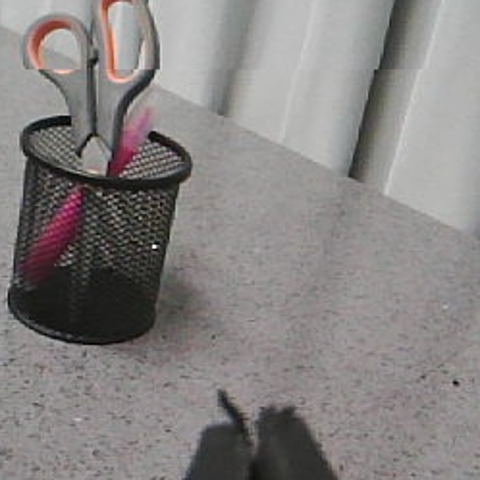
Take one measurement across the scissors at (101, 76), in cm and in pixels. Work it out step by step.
Actual span ≈ 5.8 cm
Edges: (65, 97), (157, 44)
Span in pixels = sqrt((157 - 65)^2 + (97 - 44)^2) = 106 px
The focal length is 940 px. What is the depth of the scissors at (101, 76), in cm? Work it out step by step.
Distance from the camera = focal length * actual span / span in pixels = 940 * 5.8 / 106 = 51.4 cm
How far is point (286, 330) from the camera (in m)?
0.564
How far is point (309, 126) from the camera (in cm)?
84.5
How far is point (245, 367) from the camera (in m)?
0.513
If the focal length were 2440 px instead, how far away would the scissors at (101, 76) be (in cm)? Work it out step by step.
Distance from the camera = focal length * actual span / span in pixels = 2440 * 5.8 / 106 = 133.5 cm
